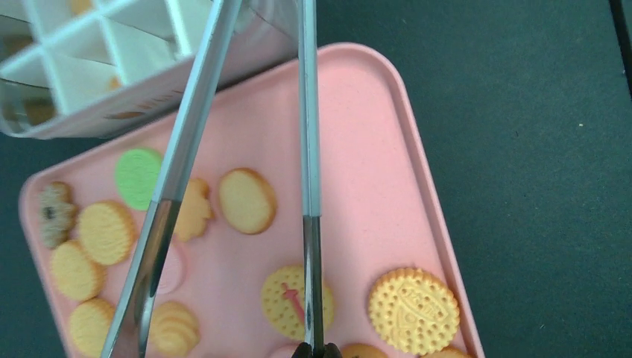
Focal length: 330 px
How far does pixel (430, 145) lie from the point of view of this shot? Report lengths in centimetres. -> 17.1 centimetres.
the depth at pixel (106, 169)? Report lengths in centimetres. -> 23.4 centimetres.
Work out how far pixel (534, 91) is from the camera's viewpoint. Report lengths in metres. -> 0.154 metres.
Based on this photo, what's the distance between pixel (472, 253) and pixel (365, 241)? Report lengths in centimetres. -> 5.7 centimetres.
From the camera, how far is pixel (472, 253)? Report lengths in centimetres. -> 17.2 centimetres.
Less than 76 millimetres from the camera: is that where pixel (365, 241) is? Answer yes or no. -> No.
